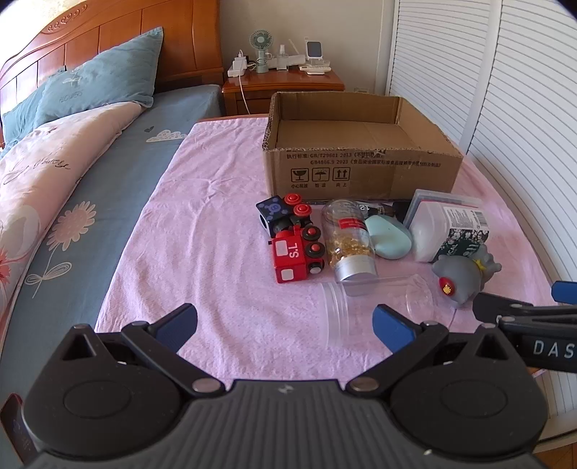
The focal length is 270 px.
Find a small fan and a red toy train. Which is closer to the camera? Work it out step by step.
Small fan: at (261, 39), depth: about 92.3 cm
Red toy train: at (297, 249), depth: about 25.2 cm
Compare the depths: 25.2 < 92.3
Answer: red toy train
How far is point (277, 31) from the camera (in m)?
1.015
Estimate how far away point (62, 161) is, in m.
0.470
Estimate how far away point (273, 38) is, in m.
1.041
